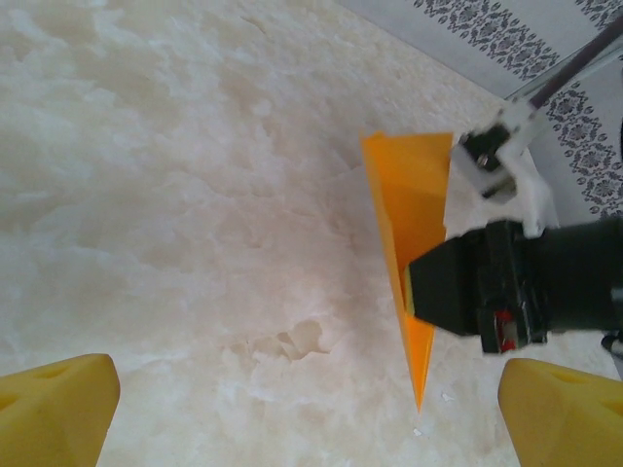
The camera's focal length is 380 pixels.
Q: How far are the gripper fingertips from the orange paper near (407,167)?
a: 14 inches b: 8 inches
A: b
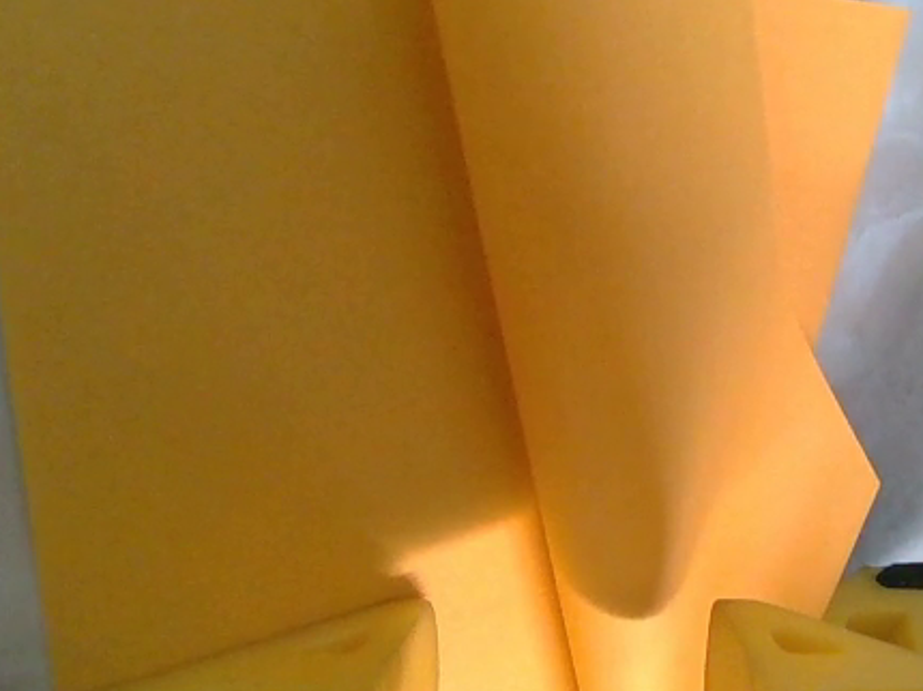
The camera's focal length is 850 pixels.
Q: How far are the gripper fingertips from the paper near (265,325)?
a: 1 inch b: 2 inches
A: b
